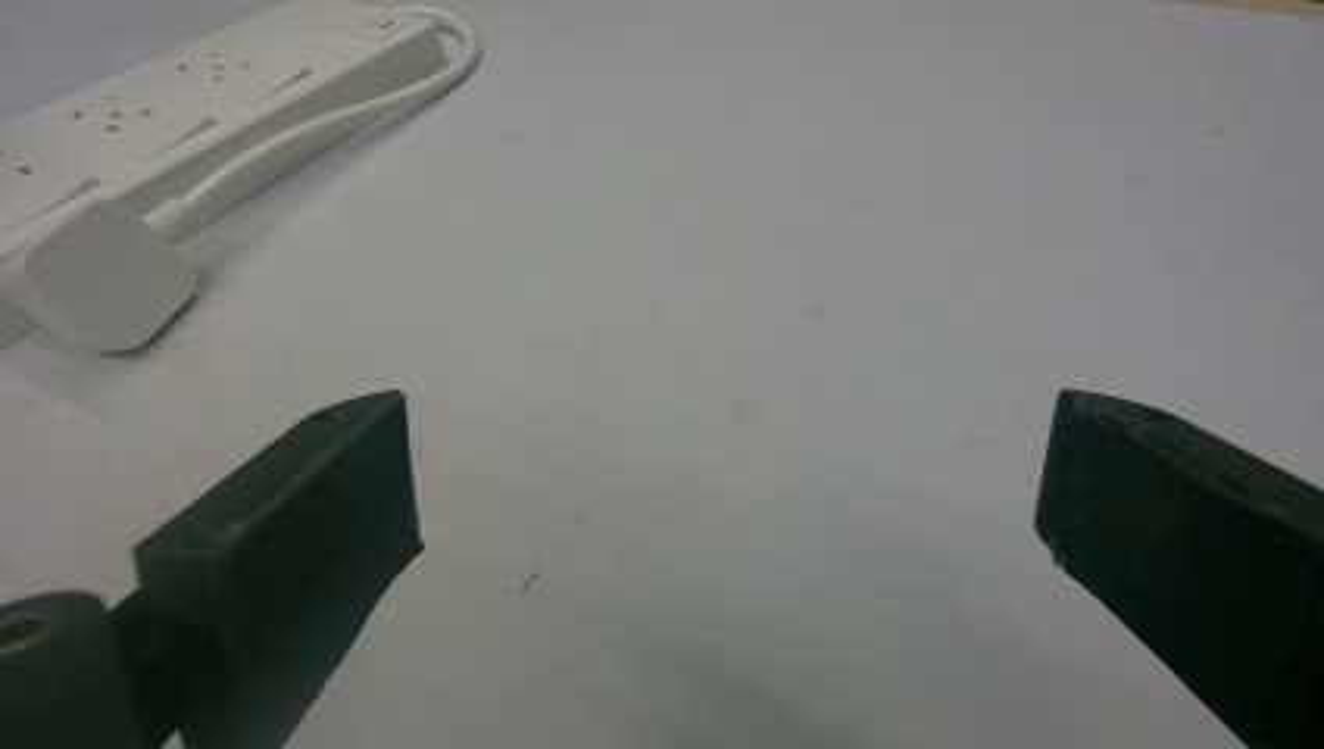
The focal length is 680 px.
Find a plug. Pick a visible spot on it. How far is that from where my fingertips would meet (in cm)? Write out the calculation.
Where the fingertips would meet: pixel (714, 413), depth ≈ 11.2 cm
Plug: pixel (98, 282), depth ≈ 19.5 cm
Forward = object depth - fingertip depth = 19.5 - 11.2 = 8.3 cm
Right of the fingertips ≈ -17.2 cm
Down from the fingertips ≈ -3.3 cm
Straight-line distance = sqrt(forward^2 + right^2 + down^2) = sqrt(8.3^2 + (-17.2)^2 + (-3.3)^2) = 19.4 cm
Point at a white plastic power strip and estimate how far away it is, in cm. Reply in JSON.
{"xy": [154, 148], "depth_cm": 24.0}
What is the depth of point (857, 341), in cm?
19.2
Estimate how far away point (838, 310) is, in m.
0.201
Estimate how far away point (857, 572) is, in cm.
14.5
